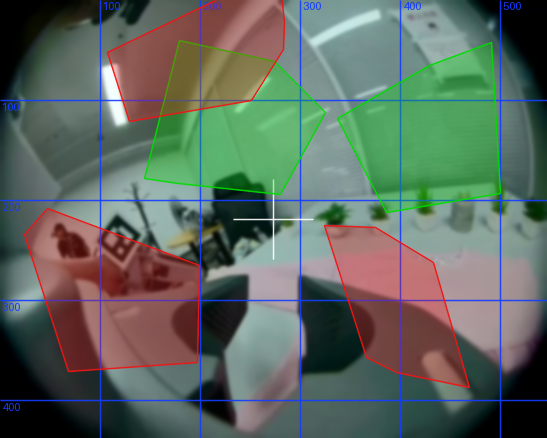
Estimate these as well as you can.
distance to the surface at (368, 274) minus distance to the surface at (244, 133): -91 cm.
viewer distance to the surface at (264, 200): 117 cm.
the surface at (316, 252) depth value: 34 cm.
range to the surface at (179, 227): 249 cm.
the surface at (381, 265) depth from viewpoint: 21 cm.
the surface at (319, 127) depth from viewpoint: 68 cm.
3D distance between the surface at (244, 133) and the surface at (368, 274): 136 cm.
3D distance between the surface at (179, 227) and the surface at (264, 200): 243 cm.
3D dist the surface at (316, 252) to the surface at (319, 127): 74 cm.
